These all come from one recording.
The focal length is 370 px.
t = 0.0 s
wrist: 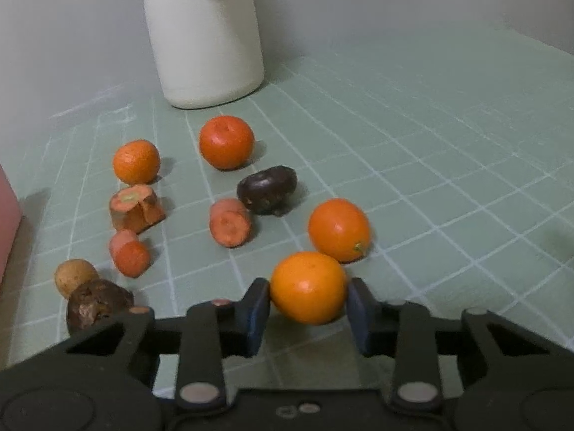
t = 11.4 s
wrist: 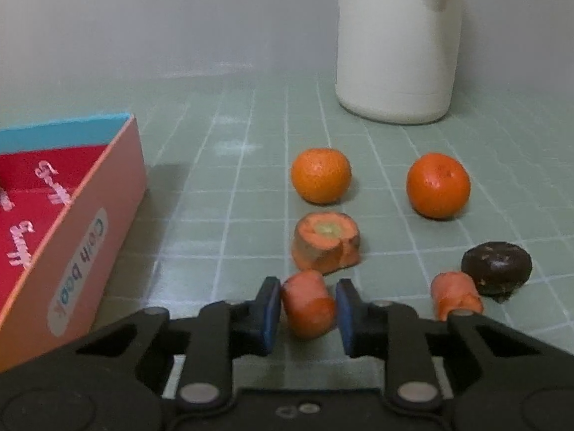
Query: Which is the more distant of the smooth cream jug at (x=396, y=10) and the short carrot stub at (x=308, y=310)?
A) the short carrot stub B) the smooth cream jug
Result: B
